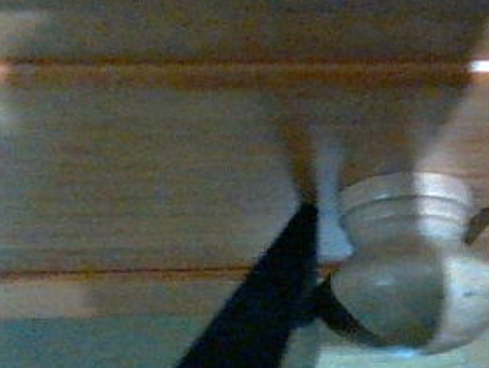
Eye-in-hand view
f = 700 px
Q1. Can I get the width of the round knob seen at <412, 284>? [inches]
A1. 0.6 in

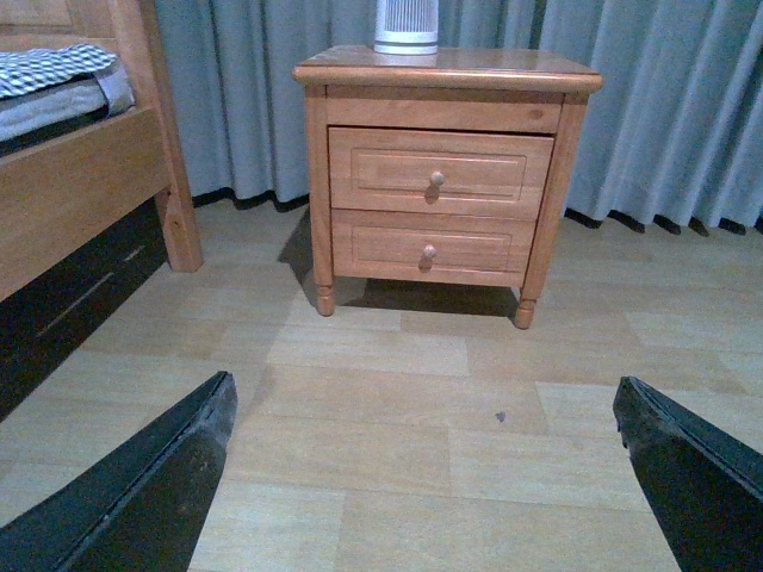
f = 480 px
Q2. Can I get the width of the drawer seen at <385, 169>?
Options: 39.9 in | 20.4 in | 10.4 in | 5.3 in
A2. 5.3 in

